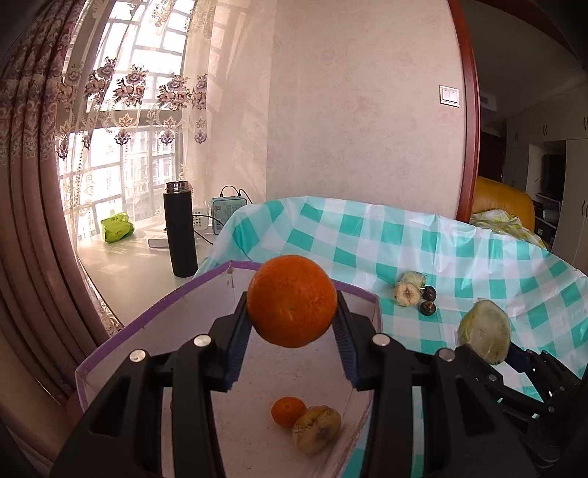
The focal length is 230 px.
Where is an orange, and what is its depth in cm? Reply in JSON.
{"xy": [290, 294], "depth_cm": 9.4}
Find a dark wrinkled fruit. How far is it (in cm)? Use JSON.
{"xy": [427, 307], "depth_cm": 40.2}
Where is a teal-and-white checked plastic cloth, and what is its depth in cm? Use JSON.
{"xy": [364, 246], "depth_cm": 56.9}
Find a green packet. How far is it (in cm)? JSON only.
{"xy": [117, 226], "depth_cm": 65.2}
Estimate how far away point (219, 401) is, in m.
0.236
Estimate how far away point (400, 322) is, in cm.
39.4
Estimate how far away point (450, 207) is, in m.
0.784
